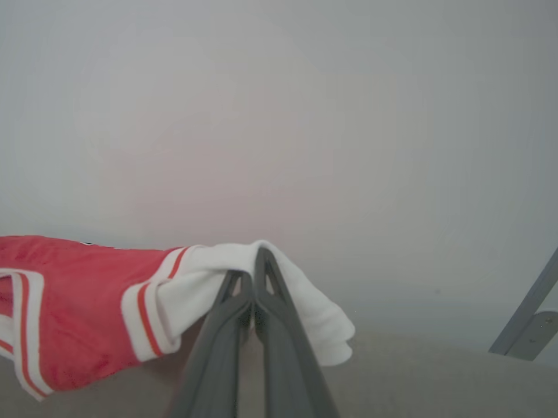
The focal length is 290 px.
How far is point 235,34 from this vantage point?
30.0 cm

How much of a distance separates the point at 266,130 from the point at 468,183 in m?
0.236

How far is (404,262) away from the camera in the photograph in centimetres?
41.3

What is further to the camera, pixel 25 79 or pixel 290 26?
pixel 25 79

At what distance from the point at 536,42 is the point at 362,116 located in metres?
0.157

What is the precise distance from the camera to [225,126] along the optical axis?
1.161 feet

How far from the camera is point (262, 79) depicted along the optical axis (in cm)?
31.9

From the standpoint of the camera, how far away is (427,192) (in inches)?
13.99

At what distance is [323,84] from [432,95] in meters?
0.109

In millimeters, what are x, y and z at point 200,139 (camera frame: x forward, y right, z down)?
(368, -103, -92)

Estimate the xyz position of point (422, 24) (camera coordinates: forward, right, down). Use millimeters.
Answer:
(273, 132, -171)

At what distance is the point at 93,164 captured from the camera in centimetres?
42.0

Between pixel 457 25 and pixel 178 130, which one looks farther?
pixel 178 130

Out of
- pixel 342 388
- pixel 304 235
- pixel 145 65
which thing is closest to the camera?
pixel 342 388

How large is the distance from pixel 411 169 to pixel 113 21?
38.7cm

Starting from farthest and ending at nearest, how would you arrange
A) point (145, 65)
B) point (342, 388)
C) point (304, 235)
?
point (304, 235), point (145, 65), point (342, 388)

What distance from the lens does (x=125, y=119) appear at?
370 millimetres

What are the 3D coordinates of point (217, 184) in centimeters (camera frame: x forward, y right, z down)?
(40.2, -8.8, -3.5)

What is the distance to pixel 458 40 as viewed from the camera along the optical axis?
0.275 metres

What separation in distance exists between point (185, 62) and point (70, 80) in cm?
17.5

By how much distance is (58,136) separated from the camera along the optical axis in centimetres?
40.1

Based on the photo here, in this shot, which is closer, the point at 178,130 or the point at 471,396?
the point at 471,396

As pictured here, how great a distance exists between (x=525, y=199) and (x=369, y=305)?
24.3 cm
